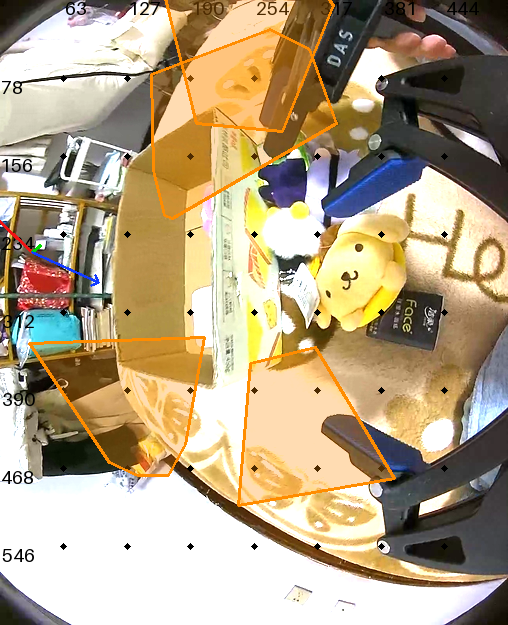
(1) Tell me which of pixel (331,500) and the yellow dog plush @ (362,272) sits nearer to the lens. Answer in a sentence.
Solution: The yellow dog plush @ (362,272) is the nearer one.
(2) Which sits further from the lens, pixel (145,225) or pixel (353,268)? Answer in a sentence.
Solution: Pixel (145,225) is further.
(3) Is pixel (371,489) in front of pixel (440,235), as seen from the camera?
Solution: yes
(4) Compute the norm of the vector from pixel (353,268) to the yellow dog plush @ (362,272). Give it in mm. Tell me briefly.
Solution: Looks like 7 mm.
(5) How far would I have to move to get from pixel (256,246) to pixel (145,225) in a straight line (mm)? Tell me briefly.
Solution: Around 152 mm, point to point.
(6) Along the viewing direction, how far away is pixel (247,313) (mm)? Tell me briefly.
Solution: Depth: 189 mm.
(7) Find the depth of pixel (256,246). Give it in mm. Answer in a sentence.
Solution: That's 205 mm.
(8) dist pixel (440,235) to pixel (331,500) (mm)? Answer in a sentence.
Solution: My estimate is 314 mm.
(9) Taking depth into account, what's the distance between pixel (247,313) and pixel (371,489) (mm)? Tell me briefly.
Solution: 150 mm
